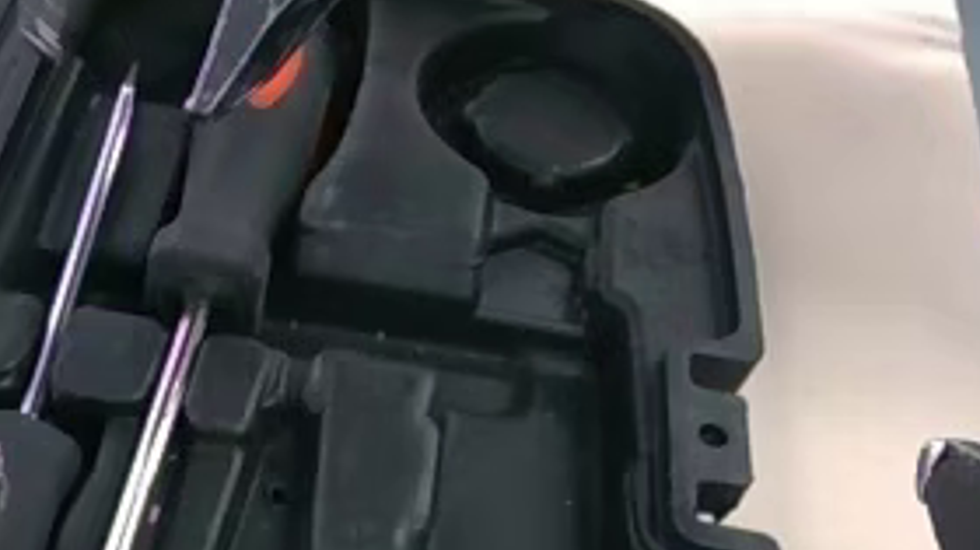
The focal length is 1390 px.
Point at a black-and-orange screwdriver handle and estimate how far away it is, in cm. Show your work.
Position in the image: (253, 155)
Endpoints: (190, 157), (295, 195)
Size in the image = √((295 - 190)² + (195 - 157)²) = 112 px
Real size ≈ 2.1 cm
Distance from the camera = focal length · real size / size in the image = 1390 · 2.1 / 112 = 26.1 cm
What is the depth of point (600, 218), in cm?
27.1
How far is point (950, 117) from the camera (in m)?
0.337
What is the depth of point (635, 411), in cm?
23.7
